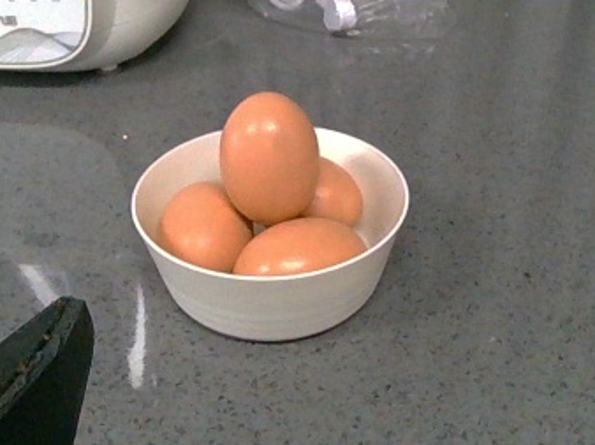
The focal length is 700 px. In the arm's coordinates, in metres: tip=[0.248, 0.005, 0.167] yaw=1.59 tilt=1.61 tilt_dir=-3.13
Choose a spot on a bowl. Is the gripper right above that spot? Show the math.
Bowl: at (271, 294)
Where the gripper would land: below the picture
Offset right in the picture ≈ -0.022 m
Offset up in the picture ≈ 0.130 m
Picture right, in the arm's axes = (cos(yaw), sin(yaw)) = (cos(1.59), sin(1.59)) = (-0.019, 1.000)
Picture up, in the arm's axes = (-sin(yaw), cos(yaw)) = (-1.000, -0.019)
Move = offset right * picture right + offset up * picture up = -0.022 * (-0.019, 1.000) + 0.130 * (-1.000, -0.019) = (-0.130, -0.024) m
New position = tip + move = (0.248, 0.005) + (-0.130, -0.024) = (0.118, -0.019) m
Distance to move = sqrt((-0.130)^2 + (-0.024)^2) = 0.132 m
Lined up (within 0.02 m)? 0.132 >= 0.02, so no
